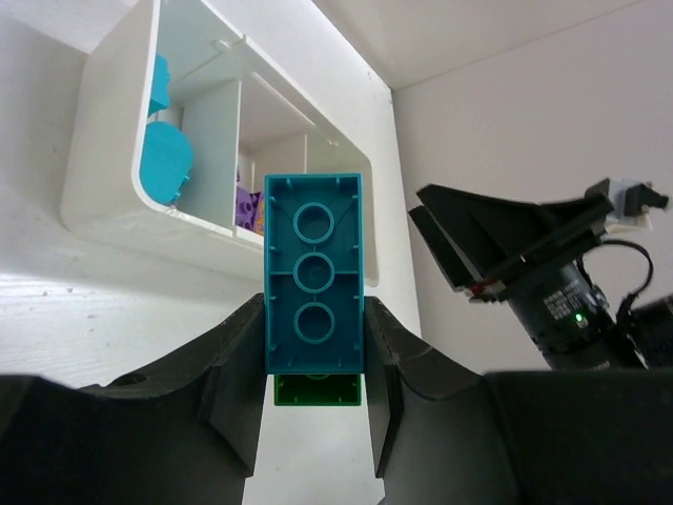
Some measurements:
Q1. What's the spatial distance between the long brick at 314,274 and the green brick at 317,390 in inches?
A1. 1.6

